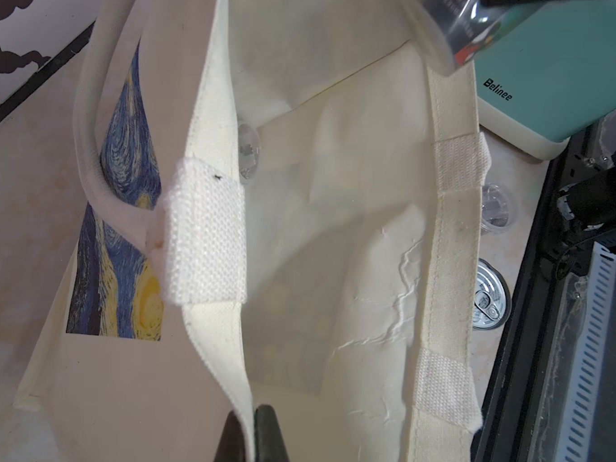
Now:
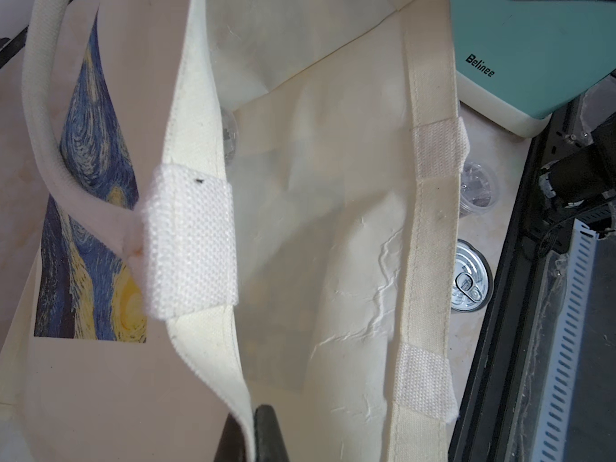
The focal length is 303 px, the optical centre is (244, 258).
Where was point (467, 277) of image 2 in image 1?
[484, 295]
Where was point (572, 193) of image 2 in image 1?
[591, 215]
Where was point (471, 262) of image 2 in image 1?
[489, 280]
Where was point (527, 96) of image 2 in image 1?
[545, 119]
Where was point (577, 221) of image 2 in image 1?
[597, 244]
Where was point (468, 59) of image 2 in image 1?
[486, 83]
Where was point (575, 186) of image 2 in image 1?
[594, 208]
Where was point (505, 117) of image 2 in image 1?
[523, 139]
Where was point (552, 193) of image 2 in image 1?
[570, 215]
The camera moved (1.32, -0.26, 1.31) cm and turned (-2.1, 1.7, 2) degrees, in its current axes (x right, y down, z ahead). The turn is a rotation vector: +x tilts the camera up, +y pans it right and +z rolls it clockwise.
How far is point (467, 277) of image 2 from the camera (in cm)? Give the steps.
Match in image 1: (484, 295)
Lens distortion: small
Without the rotation = (484, 295) rotated by (2.1, -1.7, -2) degrees = (470, 275)
Parallax in x = 470 - 467 = 3 px, too small to triangulate
Estimated depth ≈ 40.0 cm
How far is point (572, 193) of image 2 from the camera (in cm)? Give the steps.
Match in image 1: (591, 215)
Lens distortion: small
Without the rotation = (591, 215) rotated by (2.1, -1.7, -2) degrees = (571, 194)
Parallax in x = 571 - 572 = -1 px, too small to triangulate
Estimated depth ≈ 42.4 cm
